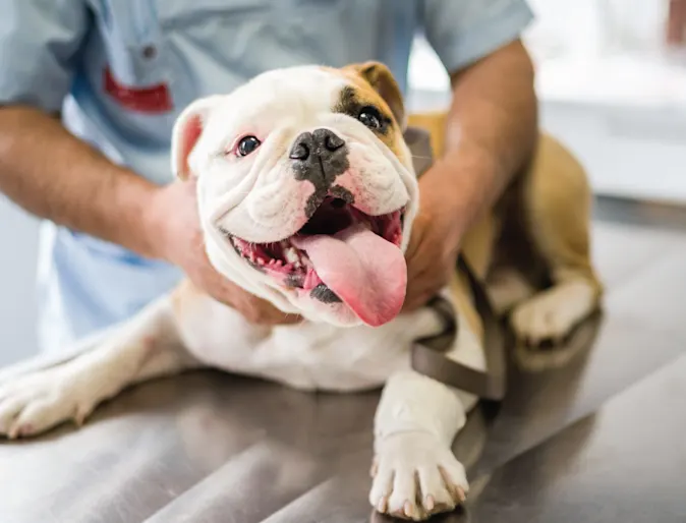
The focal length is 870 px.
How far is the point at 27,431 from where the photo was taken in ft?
3.47

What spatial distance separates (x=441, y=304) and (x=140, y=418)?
0.41m

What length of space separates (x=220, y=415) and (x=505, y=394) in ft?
1.21

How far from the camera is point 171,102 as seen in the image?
53.1 inches

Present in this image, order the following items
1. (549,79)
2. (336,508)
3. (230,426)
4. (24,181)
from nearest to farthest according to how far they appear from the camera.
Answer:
(336,508) < (230,426) < (24,181) < (549,79)

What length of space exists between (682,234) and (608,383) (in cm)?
70

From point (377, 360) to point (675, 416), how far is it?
36 cm

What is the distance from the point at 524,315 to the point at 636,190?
91cm

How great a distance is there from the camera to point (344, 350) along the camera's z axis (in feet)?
3.61

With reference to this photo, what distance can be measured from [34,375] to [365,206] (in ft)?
1.82

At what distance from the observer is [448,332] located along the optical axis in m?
1.15

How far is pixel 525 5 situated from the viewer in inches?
56.4

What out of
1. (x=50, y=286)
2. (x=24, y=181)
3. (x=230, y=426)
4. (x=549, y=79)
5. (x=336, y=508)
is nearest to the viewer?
(x=336, y=508)

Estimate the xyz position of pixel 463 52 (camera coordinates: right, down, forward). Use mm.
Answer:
(196, -340, 1410)

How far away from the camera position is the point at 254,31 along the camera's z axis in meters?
1.33

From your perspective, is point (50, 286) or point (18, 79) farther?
point (50, 286)

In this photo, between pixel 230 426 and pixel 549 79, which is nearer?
pixel 230 426

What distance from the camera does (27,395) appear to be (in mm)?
1086

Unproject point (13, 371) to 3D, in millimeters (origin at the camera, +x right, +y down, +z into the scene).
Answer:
(-444, 149, 1170)

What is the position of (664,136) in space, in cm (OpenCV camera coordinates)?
(81, -31, 219)

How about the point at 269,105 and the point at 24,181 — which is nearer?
the point at 269,105

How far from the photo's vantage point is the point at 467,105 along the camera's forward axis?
1.34 m

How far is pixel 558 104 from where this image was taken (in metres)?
2.28
